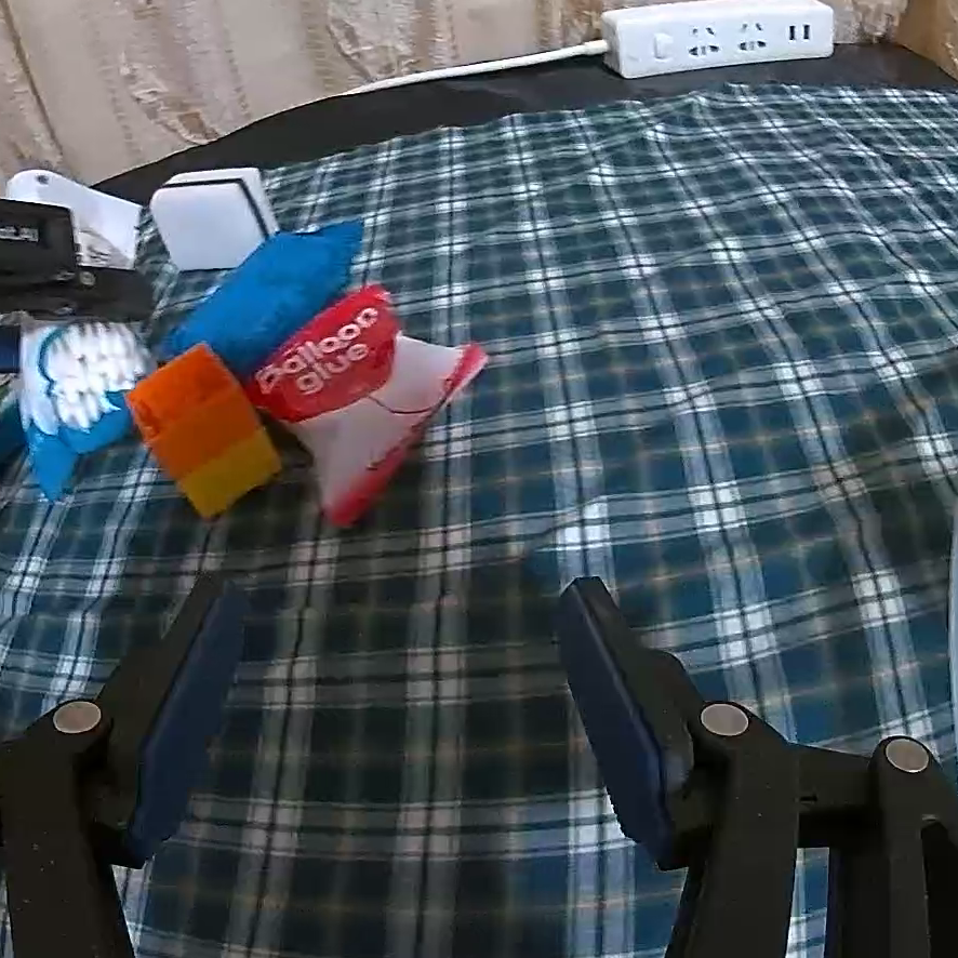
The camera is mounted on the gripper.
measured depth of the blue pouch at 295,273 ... 267 millimeters
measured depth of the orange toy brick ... 192 millimeters
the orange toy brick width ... 34 millimeters
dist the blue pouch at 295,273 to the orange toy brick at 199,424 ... 98 millimeters
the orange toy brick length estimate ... 48 millimeters
